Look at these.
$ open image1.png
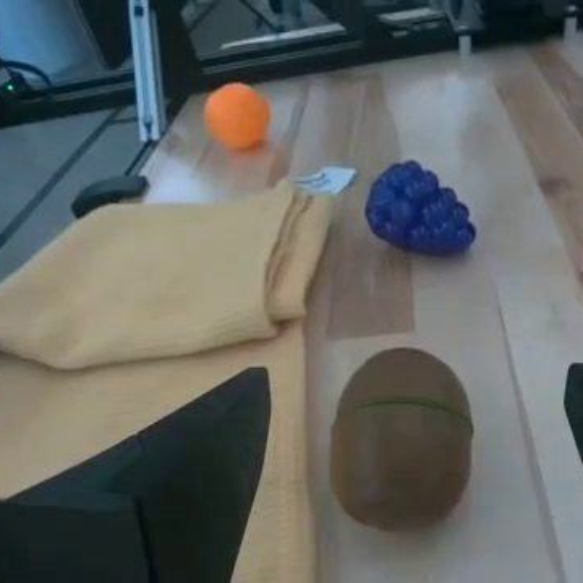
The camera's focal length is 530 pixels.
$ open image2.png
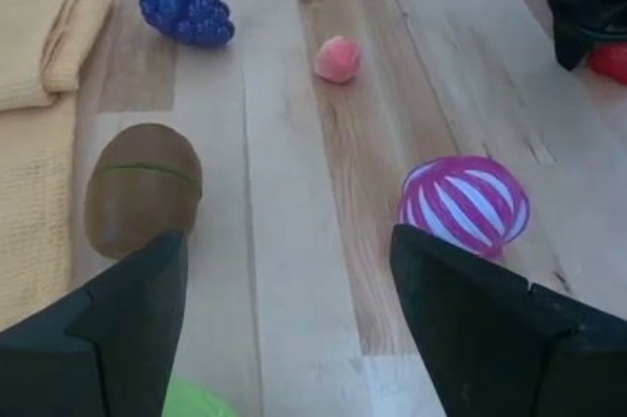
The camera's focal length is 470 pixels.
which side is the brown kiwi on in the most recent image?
left

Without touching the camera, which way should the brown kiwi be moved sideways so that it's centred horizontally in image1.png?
left

